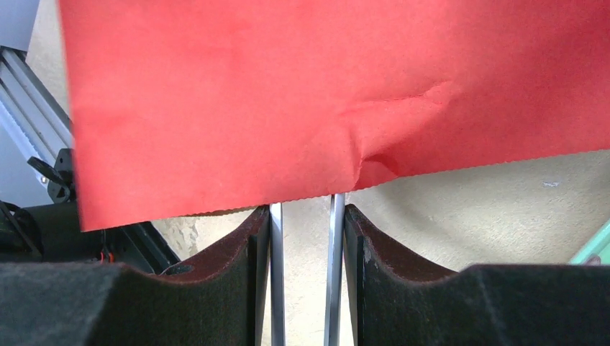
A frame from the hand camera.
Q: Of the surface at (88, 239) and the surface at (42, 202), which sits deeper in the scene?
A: The surface at (42, 202) is further.
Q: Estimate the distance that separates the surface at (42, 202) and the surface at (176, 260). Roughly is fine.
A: Estimated: 0.24m.
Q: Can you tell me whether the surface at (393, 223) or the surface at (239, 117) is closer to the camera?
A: The surface at (239, 117) is nearer the lens.
